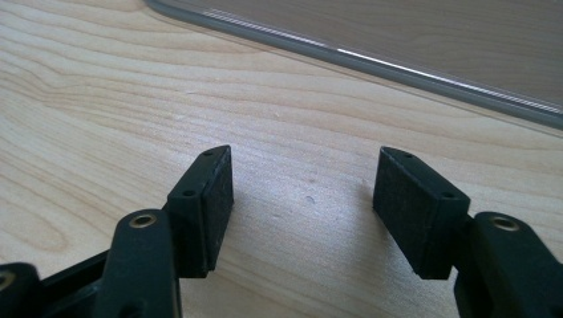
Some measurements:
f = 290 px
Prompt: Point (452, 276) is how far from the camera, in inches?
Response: 3.7 inches

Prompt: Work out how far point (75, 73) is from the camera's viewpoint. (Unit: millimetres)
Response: 140 millimetres

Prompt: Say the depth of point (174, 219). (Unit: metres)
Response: 0.061 metres

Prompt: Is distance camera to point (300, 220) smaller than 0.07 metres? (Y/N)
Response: N

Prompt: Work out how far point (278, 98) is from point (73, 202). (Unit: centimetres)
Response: 9.1 centimetres

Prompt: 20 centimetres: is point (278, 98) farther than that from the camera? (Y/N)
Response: N

